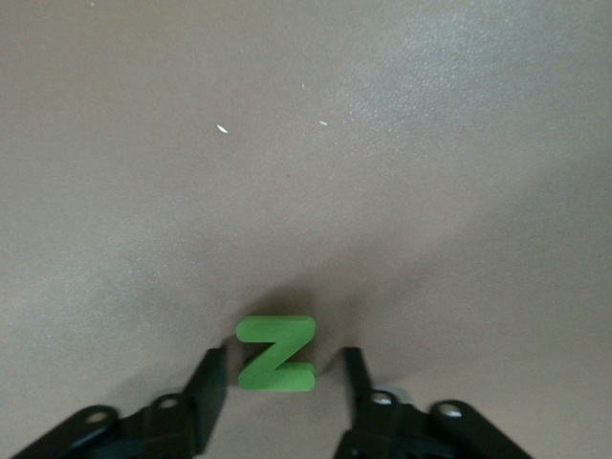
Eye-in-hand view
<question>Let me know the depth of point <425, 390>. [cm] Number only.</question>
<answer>15.7</answer>
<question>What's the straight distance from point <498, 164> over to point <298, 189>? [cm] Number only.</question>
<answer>8.0</answer>
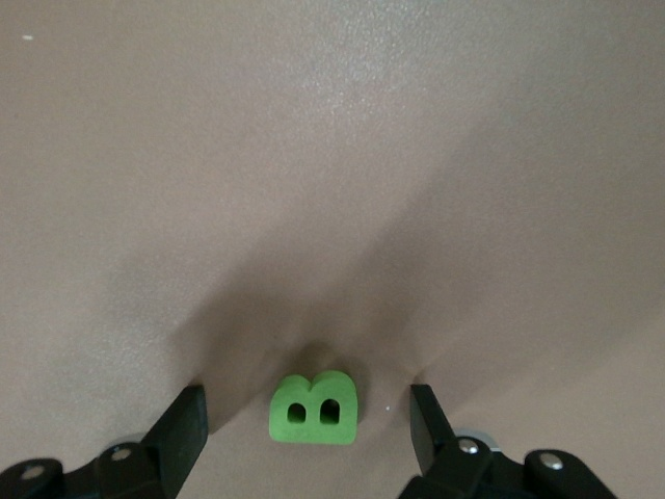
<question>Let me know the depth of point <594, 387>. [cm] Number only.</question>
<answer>15.1</answer>
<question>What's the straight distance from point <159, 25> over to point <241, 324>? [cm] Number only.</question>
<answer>10.4</answer>
